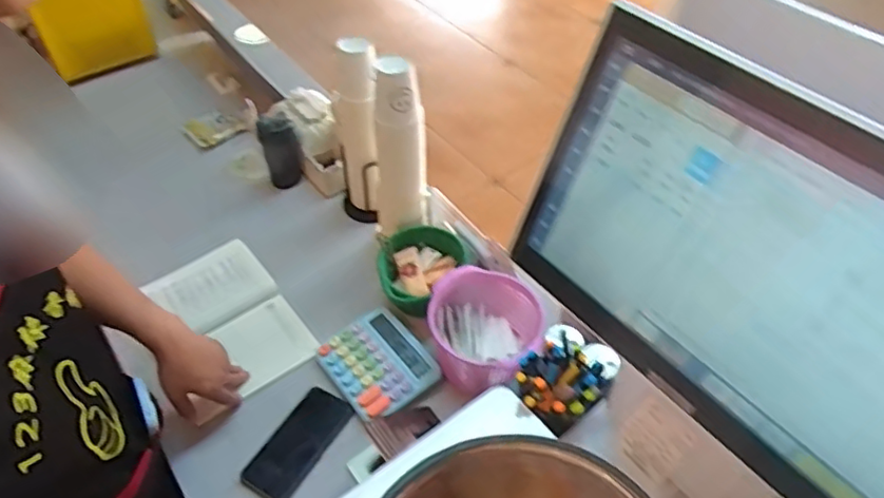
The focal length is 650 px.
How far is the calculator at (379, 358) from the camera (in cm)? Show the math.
Opposite edges: (349, 324), (409, 403)
True span ≈ 14.6 cm
Span in the image = √((409 - 349)² + (403 - 324)²) = 99 px
Depth = focal length · true span / span in the image = 650 · 14.6 / 99 = 95.9 cm
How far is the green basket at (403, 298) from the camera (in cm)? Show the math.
Opposite edges: (447, 230), (392, 304)
True span ≈ 14.5 cm
Span in the image = √((447 - 392)² + (304 - 230)²) = 92 px
Depth = focal length · true span / span in the image = 650 · 14.5 / 92 = 102.4 cm
